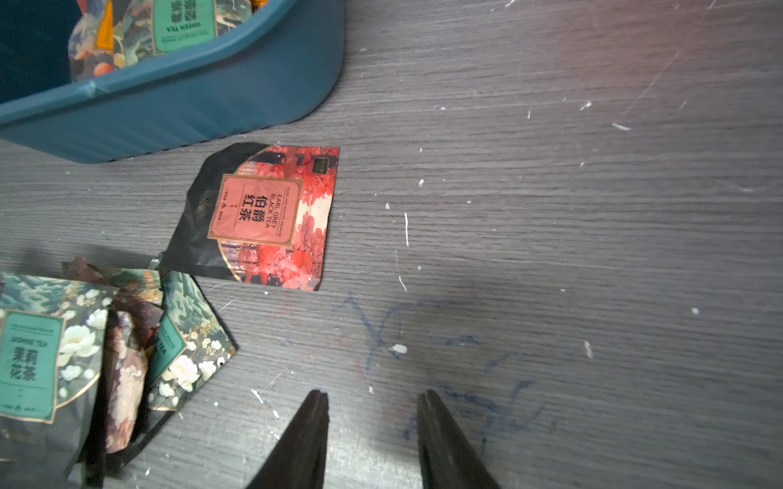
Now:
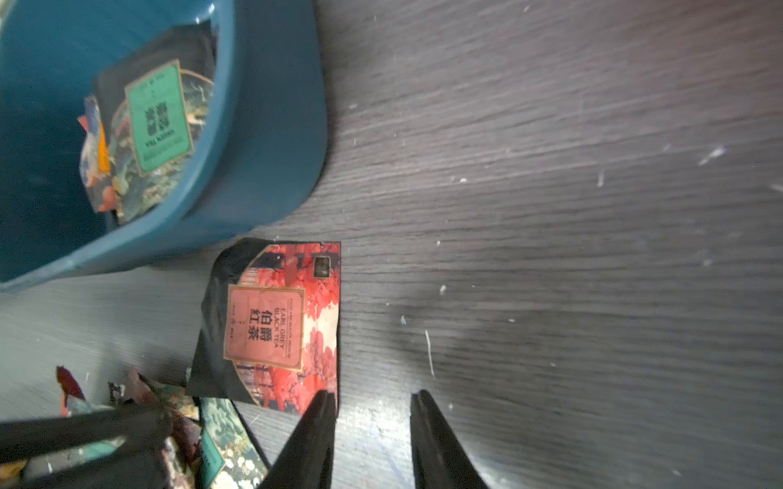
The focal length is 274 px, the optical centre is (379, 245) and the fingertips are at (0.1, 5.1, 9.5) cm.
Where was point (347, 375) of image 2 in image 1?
[332, 253]
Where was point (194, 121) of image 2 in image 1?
[222, 22]
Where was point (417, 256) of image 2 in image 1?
[403, 158]
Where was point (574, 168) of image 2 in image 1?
[514, 106]
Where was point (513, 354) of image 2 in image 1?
[468, 224]
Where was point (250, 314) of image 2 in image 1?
[243, 199]
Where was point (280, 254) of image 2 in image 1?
[281, 153]
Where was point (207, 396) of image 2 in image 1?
[177, 280]
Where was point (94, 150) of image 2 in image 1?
[92, 28]
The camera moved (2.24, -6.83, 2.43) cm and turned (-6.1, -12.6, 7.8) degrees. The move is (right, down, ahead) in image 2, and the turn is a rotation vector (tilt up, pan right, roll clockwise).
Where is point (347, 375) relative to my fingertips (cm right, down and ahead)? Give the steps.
Match in image 1: (332, 253)
Lens distortion: small
Corrected for the turn = (332, 253) rotated by (6.1, 12.6, -7.8) degrees = (392, 226)
Disparity in y = 226 - 375 = -149 px
Pixels from centre = 226 - 245 = -19 px
Depth = (focal length × move down - pixels from centre × move ahead) / disparity = (274 × (-6.83) - (-19) × 2.43) / (-149) = (-1871.42 - (-46.17)) / (-149) = -1825.25 / (-149) = 12.2 cm
Right of the camera ≈ -1.4 cm
Down from the camera ≈ 5.4 cm
Offset = (right, down, depth) - fingertips = (-1.4, 5.4, 12.2) - (0.1, 5.1, 9.5) = (-1.5, 0.3, 2.7) cm
Would the fingertips close on that exact spot? no
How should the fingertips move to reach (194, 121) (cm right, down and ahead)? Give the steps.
Match in image 1: (222, 22)
Lens distortion: small, but non-square pixels can throw off triangulation
Estimated depth ≈ 13.4 cm
Right of the camera ≈ -9.0 cm
Down from the camera ≈ -5.7 cm
Offset = (right, down, depth) - fingertips = (-9.0, -5.7, 13.4) - (0.1, 5.1, 9.5) = (-9.1, -10.8, 3.9) cm
Would the fingertips close on that exact spot? no
